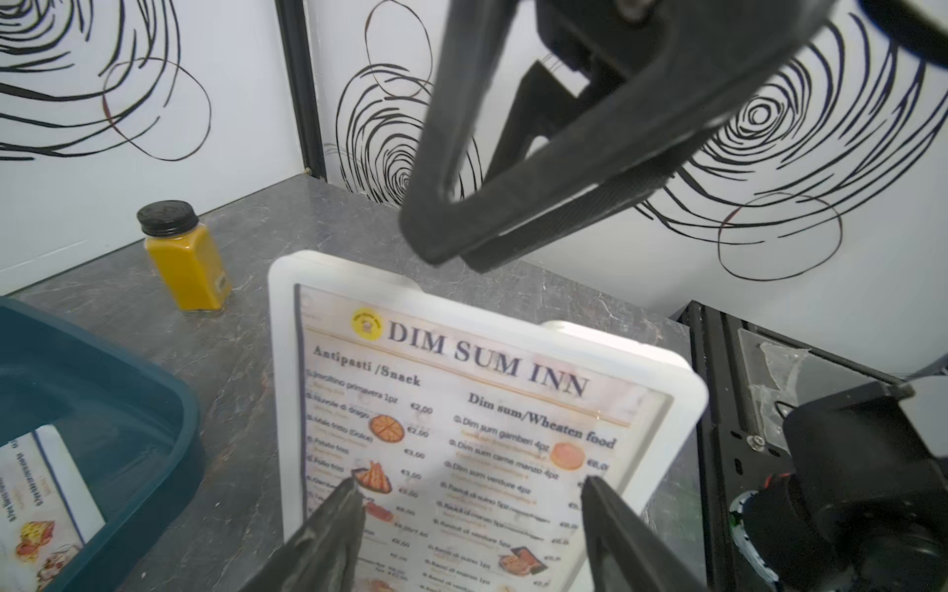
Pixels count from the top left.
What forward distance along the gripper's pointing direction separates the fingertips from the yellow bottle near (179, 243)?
I'd say 0.24m.

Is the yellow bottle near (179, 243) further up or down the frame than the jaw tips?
The yellow bottle near (179, 243) is further up in the frame.

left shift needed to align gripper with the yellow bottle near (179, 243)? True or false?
True.

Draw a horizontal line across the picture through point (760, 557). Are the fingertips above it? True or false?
True.

